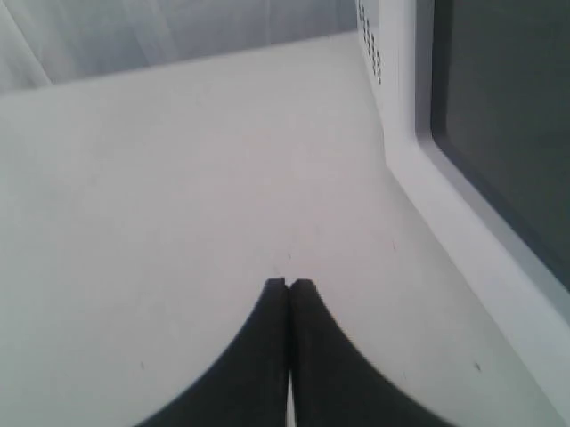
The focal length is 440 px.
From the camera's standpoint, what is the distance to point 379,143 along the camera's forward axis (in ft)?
1.442

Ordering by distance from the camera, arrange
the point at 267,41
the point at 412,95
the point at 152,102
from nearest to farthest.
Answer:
the point at 412,95 < the point at 152,102 < the point at 267,41

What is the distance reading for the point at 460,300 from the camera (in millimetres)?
284

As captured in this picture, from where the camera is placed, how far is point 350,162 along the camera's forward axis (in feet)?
1.389

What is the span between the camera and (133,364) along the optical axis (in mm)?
289

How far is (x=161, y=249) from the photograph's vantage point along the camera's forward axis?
0.372 metres

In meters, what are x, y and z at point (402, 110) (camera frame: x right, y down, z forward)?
(0.088, -0.062, 0.326)

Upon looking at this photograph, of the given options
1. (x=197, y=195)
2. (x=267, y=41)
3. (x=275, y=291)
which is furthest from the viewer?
(x=267, y=41)

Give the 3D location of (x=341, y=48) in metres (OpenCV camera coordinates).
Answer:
(0.085, -0.213, 0.645)

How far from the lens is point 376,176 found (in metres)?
0.400

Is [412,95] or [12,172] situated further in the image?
[12,172]

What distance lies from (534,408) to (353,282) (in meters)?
0.125

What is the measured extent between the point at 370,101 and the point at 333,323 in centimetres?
44.5

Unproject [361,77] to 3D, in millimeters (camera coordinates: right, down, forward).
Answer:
(99, -148, 558)

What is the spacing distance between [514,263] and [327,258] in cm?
14.2

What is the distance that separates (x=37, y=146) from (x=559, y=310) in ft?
1.910

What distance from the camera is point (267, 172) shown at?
434 mm

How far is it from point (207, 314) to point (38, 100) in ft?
1.795

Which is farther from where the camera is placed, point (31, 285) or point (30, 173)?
point (30, 173)

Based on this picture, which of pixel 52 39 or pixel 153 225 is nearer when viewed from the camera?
pixel 153 225

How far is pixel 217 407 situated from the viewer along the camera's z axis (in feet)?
0.205

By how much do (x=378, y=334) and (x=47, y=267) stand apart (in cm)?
28.2

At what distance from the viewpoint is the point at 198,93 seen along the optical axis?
0.605m
